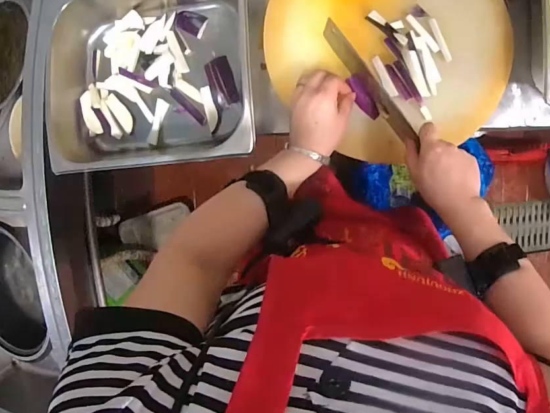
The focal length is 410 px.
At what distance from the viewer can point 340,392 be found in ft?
0.68

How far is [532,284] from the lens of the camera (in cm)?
35.5

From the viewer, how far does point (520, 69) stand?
0.52 m

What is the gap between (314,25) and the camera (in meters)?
0.52

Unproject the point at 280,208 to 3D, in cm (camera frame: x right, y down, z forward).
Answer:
(0.6, 0.2, 44.9)

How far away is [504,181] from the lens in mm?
1288

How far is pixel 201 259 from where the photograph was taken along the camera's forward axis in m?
0.35

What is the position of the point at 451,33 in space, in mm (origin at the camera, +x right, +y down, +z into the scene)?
(245, -244, 497)

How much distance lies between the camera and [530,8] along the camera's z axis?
1.608 ft

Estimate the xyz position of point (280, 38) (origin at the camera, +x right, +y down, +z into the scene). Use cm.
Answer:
(0.1, -23.3, 53.6)

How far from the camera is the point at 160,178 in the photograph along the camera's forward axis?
1.52 m

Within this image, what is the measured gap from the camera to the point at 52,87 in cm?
51.9
